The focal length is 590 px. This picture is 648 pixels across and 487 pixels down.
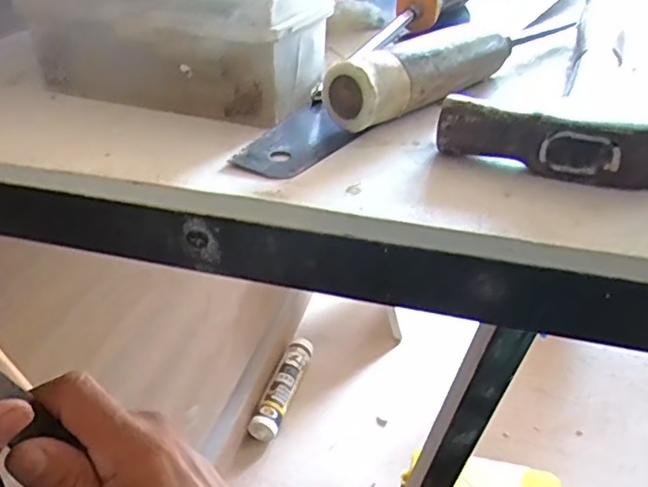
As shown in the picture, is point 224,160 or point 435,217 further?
point 224,160

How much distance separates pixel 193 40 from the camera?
233 millimetres

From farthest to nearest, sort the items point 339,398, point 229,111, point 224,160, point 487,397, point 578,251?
point 339,398, point 487,397, point 229,111, point 224,160, point 578,251

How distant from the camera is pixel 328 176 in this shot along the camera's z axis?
205 millimetres

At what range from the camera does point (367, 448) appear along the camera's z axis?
3.360 ft

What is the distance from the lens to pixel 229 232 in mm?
199

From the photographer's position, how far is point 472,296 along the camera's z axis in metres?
0.185

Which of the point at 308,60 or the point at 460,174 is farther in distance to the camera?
the point at 308,60

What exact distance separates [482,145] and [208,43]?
0.366 ft

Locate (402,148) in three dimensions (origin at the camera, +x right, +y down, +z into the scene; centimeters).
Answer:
(3.0, -3.6, 22.6)

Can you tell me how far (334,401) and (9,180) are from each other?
92.8cm

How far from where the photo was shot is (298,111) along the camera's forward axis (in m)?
0.256

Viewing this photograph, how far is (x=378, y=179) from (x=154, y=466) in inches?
7.19

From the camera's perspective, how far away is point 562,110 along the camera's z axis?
46.5 centimetres

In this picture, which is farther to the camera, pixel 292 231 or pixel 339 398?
pixel 339 398

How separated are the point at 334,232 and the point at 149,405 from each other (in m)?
0.566

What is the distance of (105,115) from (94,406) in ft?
0.450

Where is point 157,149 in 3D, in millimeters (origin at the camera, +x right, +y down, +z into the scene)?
(-63, -36, 224)

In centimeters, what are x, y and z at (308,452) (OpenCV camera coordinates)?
(-2.6, 35.8, 101.8)

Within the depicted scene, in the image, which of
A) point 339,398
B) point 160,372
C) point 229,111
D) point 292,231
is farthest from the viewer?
point 339,398

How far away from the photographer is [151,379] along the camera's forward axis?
645 millimetres

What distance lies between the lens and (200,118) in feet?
0.820

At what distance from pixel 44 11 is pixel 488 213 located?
0.200 metres
